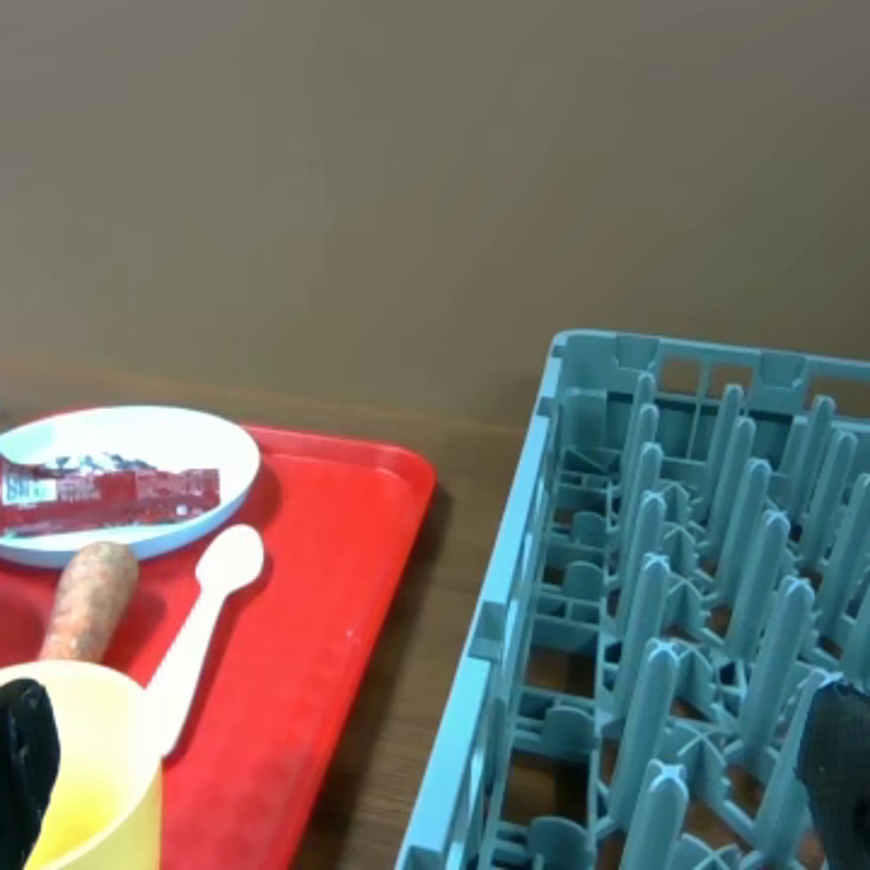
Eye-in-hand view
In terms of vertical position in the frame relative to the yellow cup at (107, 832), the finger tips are further up.
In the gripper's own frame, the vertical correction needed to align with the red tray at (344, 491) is 18.0 centimeters down.
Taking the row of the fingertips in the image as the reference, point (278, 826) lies below it.
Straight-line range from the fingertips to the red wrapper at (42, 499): 40.6 centimeters.
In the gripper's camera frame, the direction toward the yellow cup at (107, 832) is down.
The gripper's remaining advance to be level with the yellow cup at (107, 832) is 6.3 centimeters.
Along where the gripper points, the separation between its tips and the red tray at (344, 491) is 38.4 centimeters.
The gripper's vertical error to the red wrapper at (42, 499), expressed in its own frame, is 14.4 centimeters down.
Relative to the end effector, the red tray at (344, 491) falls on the left.
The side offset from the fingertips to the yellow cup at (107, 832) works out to 8.1 centimeters to the left.
